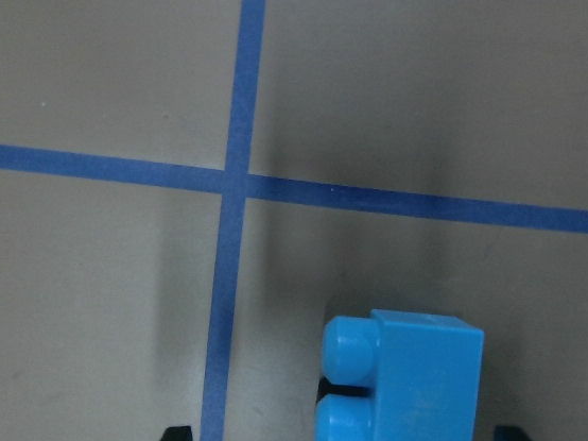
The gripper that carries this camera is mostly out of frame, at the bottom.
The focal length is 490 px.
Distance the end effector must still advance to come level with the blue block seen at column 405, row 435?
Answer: 2.1 cm more.
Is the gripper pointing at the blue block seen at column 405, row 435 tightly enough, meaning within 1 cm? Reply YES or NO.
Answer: NO
